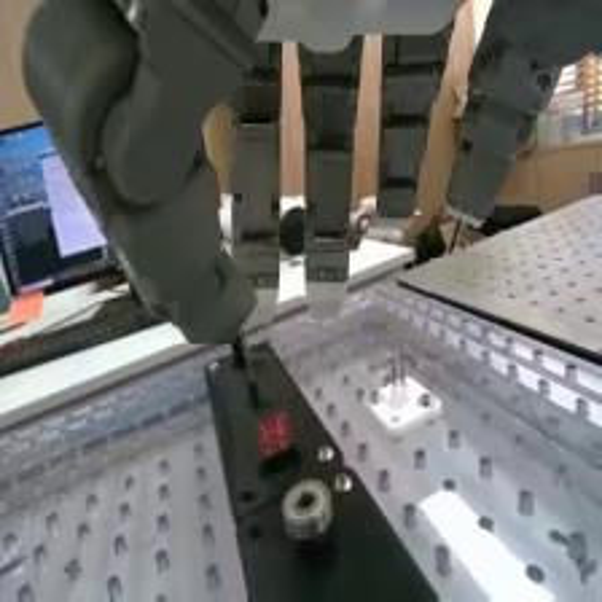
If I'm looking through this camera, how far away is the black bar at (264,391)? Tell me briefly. Depth: 0.306 meters.
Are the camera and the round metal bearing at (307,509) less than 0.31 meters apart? yes
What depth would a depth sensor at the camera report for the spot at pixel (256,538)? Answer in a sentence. I'd estimate 0.182 meters.
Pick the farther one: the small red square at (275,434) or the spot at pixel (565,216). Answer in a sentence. The more distant is the spot at pixel (565,216).
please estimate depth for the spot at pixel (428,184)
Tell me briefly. About 3.069 meters.
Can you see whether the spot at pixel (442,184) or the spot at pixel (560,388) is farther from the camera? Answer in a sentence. It's the spot at pixel (442,184).
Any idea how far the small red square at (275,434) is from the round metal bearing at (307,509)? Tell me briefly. Around 0.061 meters, point to point.
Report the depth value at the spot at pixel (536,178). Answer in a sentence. The depth is 2.492 meters.
